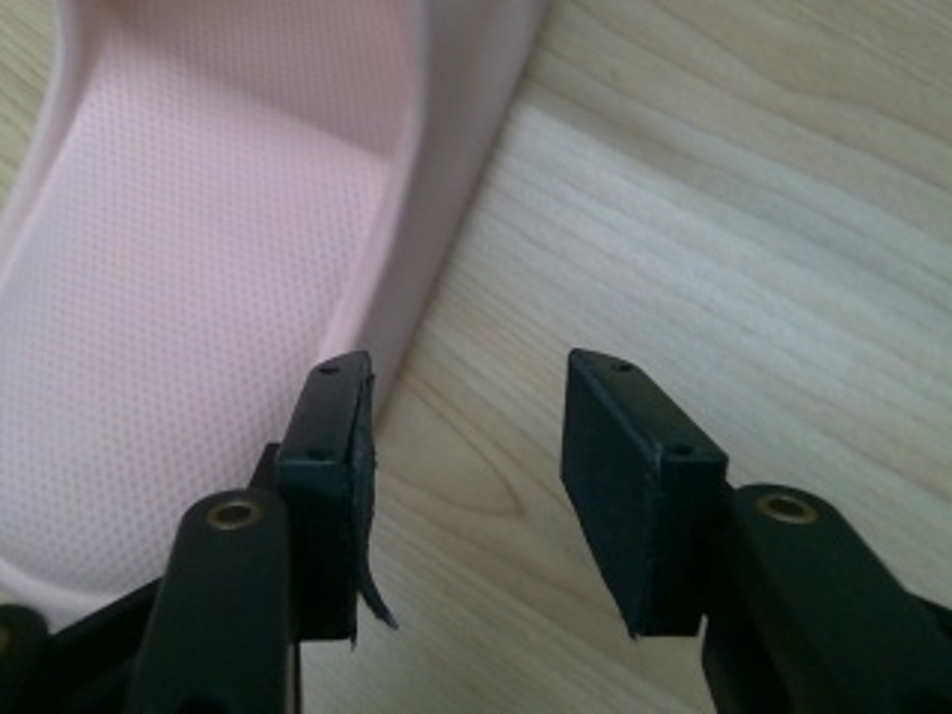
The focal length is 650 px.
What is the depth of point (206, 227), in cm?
12.8
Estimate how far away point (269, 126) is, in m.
0.13
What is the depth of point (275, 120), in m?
0.13
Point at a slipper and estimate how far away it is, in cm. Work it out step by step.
Location: (266, 129)
Opposite edges: (1, 223), (403, 343)
Size in the image = sqrt((403 - 1)^2 + (343 - 223)^2) = 420 px
Real size ≈ 8.8 cm
Distance = focal length * real size / size in the image = 650 * 8.8 / 420 = 13.6 cm
